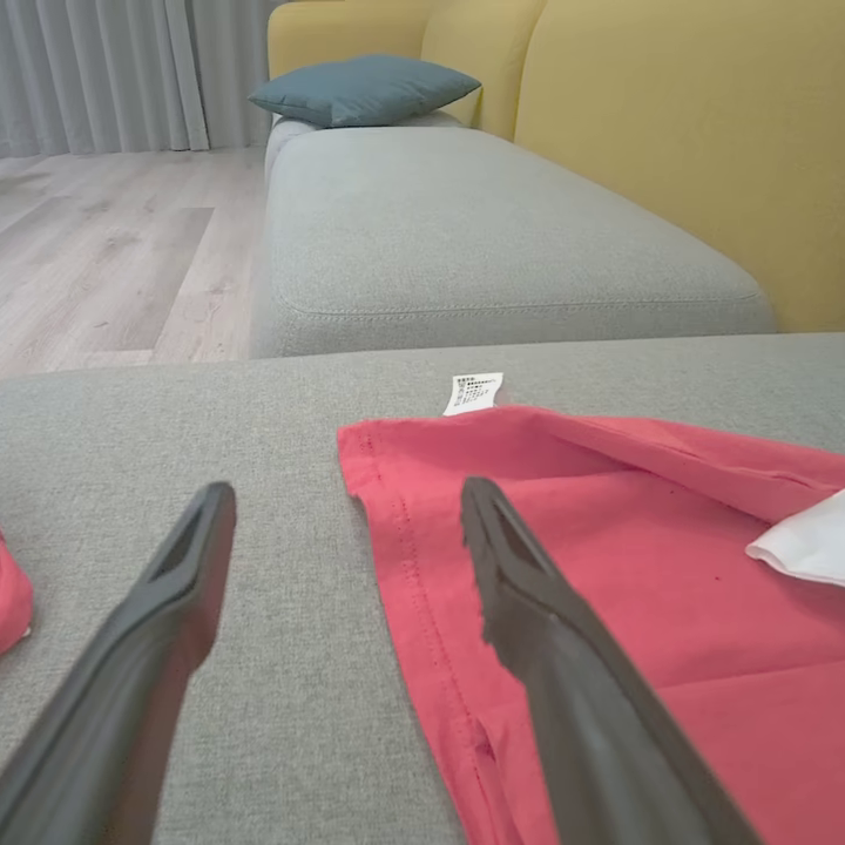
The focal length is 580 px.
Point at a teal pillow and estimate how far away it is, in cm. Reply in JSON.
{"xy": [363, 87], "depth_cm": 146.9}
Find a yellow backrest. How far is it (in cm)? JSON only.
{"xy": [826, 141], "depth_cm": 57.0}
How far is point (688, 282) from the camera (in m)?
0.593
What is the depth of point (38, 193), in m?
2.493
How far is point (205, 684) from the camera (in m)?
0.193
